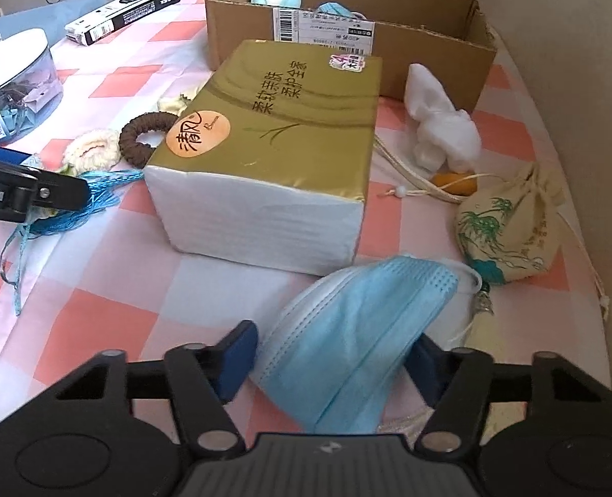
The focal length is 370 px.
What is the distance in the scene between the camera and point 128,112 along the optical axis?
267mm

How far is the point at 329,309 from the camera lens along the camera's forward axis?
126mm

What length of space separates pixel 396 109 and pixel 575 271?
17.7cm

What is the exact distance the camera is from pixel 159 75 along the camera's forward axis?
0.985 ft

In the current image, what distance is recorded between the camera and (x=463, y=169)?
217 millimetres

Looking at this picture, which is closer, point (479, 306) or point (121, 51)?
point (479, 306)

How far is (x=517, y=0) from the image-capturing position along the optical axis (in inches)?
14.14

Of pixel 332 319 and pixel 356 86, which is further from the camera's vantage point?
pixel 356 86

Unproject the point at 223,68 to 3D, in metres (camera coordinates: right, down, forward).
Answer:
(-0.047, -0.100, 0.193)

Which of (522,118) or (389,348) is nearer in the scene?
(389,348)

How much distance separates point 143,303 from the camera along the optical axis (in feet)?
0.580

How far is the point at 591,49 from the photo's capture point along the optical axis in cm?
21.1

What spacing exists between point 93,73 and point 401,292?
366 millimetres

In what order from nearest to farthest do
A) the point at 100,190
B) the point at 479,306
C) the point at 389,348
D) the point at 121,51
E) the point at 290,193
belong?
the point at 389,348, the point at 290,193, the point at 479,306, the point at 100,190, the point at 121,51

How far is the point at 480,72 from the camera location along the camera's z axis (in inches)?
9.35

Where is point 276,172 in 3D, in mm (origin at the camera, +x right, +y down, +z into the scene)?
(-12, -30, 146)

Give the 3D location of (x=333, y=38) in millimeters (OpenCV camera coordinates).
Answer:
(18, -154, 248)

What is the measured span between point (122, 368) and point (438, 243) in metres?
0.174

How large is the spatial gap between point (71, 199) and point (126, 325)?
66 millimetres

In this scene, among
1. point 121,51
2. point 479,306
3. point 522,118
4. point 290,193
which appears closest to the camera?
point 290,193

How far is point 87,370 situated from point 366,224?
165 mm

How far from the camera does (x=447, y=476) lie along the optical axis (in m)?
0.047

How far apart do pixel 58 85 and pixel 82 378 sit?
0.329 meters
